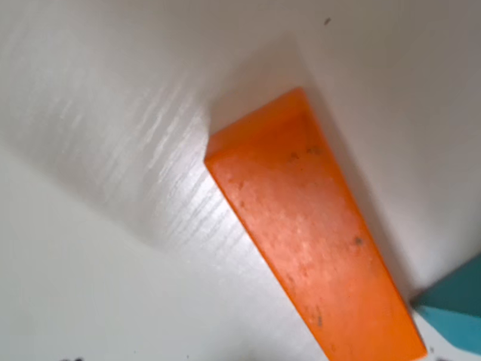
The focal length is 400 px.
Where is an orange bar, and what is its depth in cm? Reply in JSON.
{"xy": [271, 162], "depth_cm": 9.7}
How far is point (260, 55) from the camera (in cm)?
10.0
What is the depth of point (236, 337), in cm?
14.2
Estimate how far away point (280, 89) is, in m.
0.104
